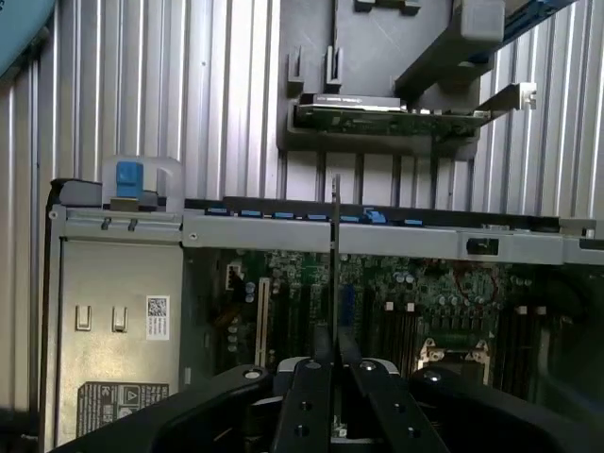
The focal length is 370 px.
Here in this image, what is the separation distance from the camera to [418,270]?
1.225ft

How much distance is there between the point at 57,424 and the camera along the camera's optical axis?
0.21m

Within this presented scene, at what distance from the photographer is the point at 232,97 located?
0.37m

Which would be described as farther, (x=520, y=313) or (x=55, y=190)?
(x=520, y=313)

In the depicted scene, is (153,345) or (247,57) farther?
(247,57)

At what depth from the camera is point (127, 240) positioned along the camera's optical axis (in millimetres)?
203

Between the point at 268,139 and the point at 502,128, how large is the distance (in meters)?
0.25

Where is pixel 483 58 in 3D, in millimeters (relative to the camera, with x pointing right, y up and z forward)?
(165, 156, 332)

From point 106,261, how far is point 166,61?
0.791 feet

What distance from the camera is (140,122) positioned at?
1.182 feet

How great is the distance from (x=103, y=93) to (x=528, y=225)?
44.3cm

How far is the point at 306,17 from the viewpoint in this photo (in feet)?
1.19

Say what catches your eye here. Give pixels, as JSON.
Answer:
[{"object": "ram", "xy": [336, 245]}]

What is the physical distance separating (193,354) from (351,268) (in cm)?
17.5

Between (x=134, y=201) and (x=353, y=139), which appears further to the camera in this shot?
(x=353, y=139)

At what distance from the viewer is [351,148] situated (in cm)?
37.4

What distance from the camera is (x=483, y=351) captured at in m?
0.38

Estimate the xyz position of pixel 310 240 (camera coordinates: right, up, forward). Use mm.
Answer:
(6, -5, 210)
